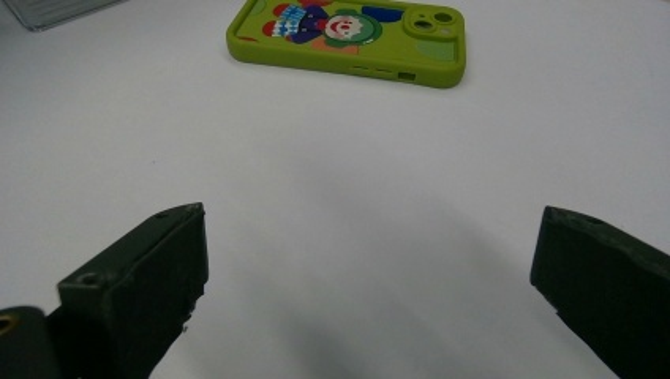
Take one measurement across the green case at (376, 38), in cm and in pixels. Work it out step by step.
Actual size: about 14.9 cm
Endpoints: (235, 19), (465, 50)
Size in pixels = sqrt((465 - 235)^2 + (50 - 19)^2) = 232 px
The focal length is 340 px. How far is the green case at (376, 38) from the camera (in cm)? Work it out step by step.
Distance from the camera = focal length * actual size / size in pixels = 340 * 14.9 / 232 = 21.8 cm
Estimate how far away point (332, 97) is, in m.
0.203
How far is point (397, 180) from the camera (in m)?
0.169
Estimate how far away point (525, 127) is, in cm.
19.1
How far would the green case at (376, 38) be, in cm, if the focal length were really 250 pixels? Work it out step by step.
Distance from the camera = focal length * actual size / size in pixels = 250 * 14.9 / 232 = 16.1 cm
